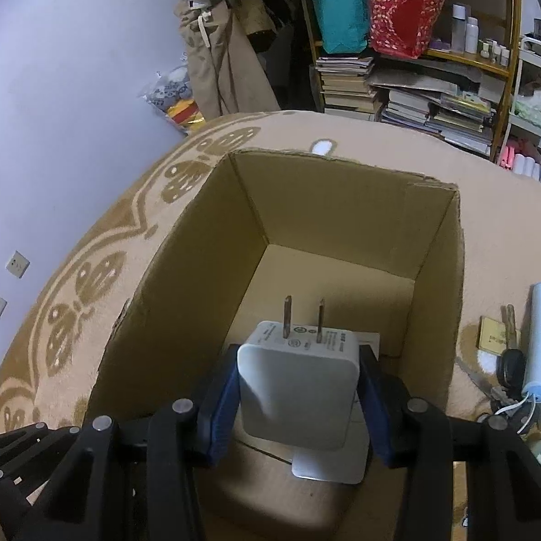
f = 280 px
**Question:** What's the camera's distance to the cardboard box at (273, 224), in cm? Number only.
**Answer:** 22.1

**Question:** gripper aperture needed for the white plug adapter at (299, 383), in cm? Number only.
**Answer:** 4.3

**Question:** Give the 3D distance separating the white plug adapter at (299, 383) and the cardboard box at (273, 224). (Unit: cm) Number only.
**Answer:** 15.2

